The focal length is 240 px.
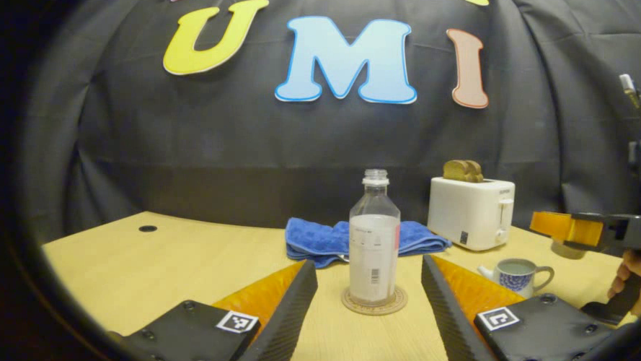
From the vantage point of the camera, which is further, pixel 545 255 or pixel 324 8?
pixel 324 8

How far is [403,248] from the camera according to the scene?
42.7cm

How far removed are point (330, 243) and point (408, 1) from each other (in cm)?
87.0

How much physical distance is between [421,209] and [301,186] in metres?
0.333

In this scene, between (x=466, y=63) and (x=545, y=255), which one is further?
(x=466, y=63)

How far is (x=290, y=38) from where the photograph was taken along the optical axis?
57.8cm

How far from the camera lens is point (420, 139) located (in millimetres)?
566

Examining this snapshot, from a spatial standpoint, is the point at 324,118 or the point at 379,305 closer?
the point at 379,305

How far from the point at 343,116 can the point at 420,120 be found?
8.34 inches

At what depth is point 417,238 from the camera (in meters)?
0.451

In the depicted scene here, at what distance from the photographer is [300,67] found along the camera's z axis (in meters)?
0.575

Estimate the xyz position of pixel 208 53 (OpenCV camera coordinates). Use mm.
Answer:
(-401, -458, 598)

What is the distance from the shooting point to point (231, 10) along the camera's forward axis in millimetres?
583

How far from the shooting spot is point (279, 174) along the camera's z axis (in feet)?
2.001

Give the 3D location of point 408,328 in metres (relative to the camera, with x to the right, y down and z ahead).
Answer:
(0.092, 0.205, 0.206)

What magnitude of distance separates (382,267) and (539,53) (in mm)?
1096

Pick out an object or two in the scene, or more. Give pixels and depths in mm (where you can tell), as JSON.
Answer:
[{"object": "coaster", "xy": [374, 302], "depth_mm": 260}, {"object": "water bottle", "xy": [374, 236]}]

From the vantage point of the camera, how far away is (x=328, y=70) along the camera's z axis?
1.848ft
